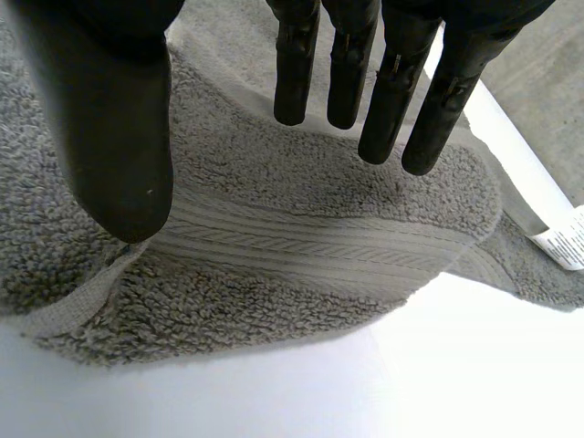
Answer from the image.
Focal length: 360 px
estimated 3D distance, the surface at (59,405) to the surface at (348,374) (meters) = 0.101
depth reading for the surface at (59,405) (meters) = 0.095
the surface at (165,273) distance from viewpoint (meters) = 0.119
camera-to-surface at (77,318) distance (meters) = 0.101
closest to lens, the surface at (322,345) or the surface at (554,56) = surface at (322,345)
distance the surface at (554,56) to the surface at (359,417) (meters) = 0.640
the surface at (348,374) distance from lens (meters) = 0.147
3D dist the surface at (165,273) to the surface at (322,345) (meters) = 0.068
